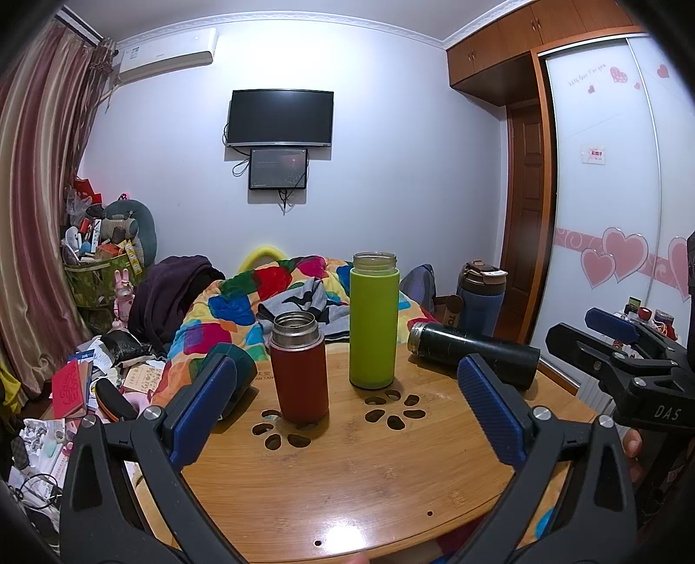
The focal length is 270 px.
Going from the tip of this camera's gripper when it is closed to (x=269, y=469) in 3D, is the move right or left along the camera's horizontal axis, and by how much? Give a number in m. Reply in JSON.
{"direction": "left", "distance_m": 0.078}

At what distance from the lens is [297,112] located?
1.586 m

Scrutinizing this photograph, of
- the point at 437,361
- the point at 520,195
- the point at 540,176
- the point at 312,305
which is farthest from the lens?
the point at 520,195

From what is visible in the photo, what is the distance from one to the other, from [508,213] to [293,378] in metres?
2.693

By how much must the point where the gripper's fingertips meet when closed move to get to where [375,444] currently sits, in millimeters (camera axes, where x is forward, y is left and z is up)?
(120, -30, -143)

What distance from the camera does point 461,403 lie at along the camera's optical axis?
306 millimetres

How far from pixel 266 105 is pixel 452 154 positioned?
5.177 ft

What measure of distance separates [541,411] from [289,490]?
0.753 feet

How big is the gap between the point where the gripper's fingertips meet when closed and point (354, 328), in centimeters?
21.0

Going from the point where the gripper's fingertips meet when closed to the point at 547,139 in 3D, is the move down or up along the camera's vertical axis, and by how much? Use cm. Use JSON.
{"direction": "up", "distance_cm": 86.9}

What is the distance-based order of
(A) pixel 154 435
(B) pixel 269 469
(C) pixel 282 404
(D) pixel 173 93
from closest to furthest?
(A) pixel 154 435 < (B) pixel 269 469 < (C) pixel 282 404 < (D) pixel 173 93

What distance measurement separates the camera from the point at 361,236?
204.2 cm

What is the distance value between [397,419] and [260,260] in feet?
5.821

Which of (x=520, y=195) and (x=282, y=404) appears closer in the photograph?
(x=282, y=404)

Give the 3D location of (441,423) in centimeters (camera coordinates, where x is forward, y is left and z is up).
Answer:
(27.4, -11.3, -17.1)

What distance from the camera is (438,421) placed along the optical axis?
280 mm

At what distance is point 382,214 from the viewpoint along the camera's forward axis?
2032 millimetres

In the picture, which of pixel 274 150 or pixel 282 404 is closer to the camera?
pixel 282 404

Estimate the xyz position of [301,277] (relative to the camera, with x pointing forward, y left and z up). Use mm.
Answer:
(942, 165, 14)

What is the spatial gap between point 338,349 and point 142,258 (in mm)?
1605

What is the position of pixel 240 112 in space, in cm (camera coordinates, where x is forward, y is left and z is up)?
(147.8, 74.4, 117.3)

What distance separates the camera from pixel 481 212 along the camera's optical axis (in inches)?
89.41

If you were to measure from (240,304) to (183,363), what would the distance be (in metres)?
0.336

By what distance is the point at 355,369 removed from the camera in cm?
35.0

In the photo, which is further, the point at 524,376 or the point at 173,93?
the point at 173,93

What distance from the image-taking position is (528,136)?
71.01 inches

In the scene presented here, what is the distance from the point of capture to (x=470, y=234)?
230.8 centimetres
